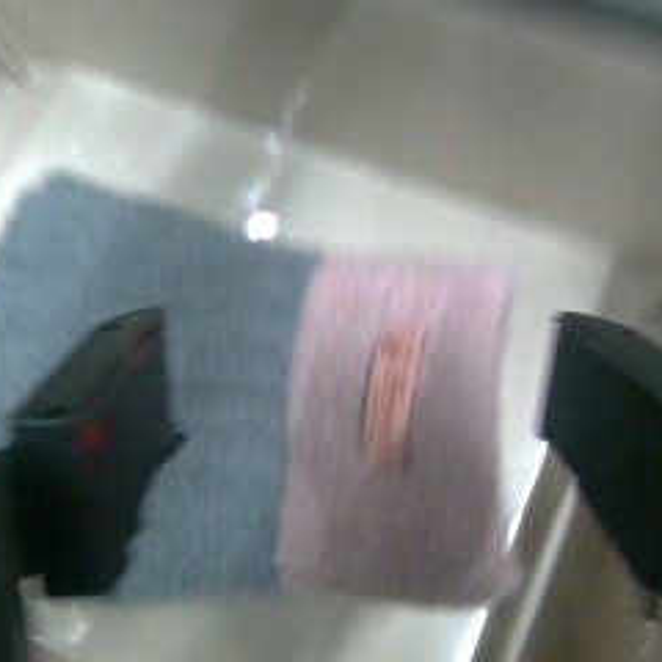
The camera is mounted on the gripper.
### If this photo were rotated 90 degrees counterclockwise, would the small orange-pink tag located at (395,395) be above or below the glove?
Above

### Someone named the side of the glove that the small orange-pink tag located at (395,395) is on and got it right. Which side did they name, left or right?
Right

